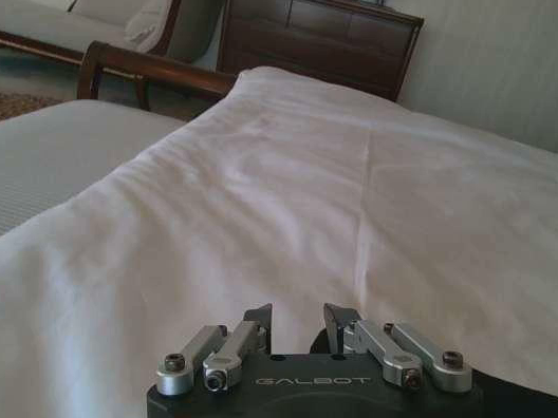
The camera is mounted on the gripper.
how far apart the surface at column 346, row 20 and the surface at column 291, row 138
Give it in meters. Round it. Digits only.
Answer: 2.0
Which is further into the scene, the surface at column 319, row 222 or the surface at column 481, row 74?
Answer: surface at column 481, row 74
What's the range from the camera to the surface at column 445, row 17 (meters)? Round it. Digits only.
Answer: 2.7
